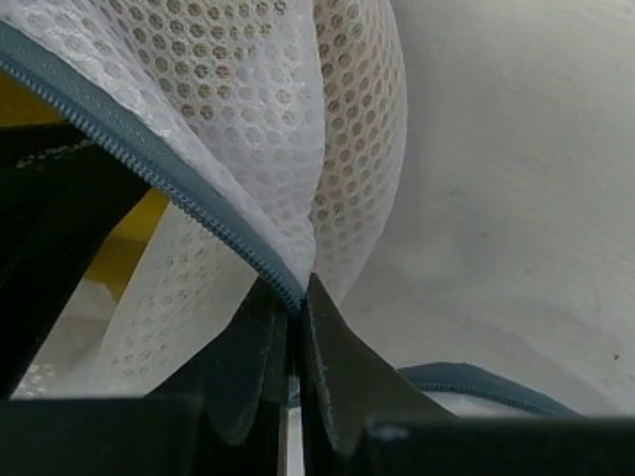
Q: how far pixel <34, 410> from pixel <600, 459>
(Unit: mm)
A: About 27 millimetres, straight-line.
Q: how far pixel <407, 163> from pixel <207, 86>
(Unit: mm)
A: About 88 millimetres, straight-line.
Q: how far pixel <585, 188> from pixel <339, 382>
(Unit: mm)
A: About 124 millimetres, straight-line.
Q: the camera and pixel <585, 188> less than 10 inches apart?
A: yes
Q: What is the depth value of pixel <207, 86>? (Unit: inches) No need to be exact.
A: Close to 5 inches.
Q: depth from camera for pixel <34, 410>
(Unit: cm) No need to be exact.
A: The camera is 4 centimetres from pixel <34, 410>.
